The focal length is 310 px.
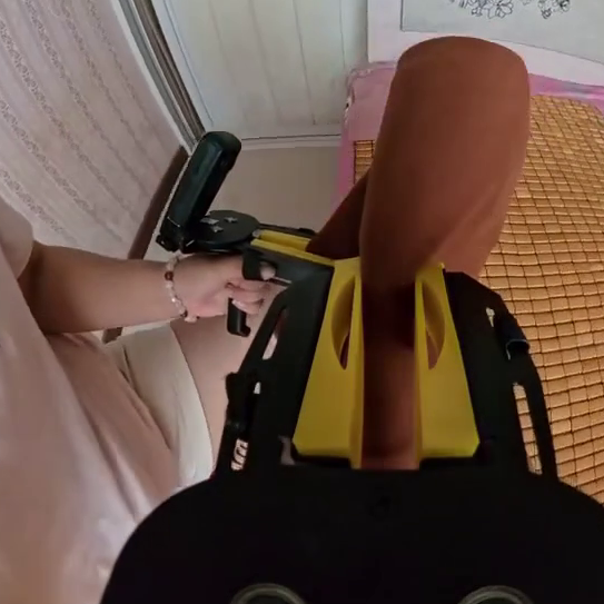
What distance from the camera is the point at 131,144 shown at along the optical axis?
1.096 m

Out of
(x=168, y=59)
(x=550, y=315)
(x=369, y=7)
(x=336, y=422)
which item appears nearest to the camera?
(x=336, y=422)

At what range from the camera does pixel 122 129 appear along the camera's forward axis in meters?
1.028

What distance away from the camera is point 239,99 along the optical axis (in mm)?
1098

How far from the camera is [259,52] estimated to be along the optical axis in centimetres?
88.6

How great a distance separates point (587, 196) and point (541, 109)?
0.322m

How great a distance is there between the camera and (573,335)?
381 mm

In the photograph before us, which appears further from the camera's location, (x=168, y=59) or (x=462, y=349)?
(x=168, y=59)

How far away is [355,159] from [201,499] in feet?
1.973

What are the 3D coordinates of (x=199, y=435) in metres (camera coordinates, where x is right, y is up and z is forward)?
(-0.151, -0.186, 0.426)

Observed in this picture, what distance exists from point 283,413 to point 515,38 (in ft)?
3.472

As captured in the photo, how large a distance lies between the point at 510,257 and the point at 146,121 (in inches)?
55.01

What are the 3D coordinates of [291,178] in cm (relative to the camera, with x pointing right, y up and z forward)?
(-5.8, 51.3, 126.7)

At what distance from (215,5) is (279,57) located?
0.298 metres

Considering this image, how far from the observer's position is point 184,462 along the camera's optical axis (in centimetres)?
41.3

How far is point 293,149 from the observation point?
1318 mm

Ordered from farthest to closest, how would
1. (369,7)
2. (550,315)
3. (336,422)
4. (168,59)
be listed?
(168,59), (369,7), (550,315), (336,422)

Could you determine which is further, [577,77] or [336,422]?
[577,77]

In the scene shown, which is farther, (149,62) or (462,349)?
(149,62)

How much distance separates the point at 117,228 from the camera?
1.147m

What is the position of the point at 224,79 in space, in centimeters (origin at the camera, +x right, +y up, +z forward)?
(-34.9, 82.0, 101.8)

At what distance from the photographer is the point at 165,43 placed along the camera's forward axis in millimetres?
894

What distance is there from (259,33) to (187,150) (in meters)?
0.708
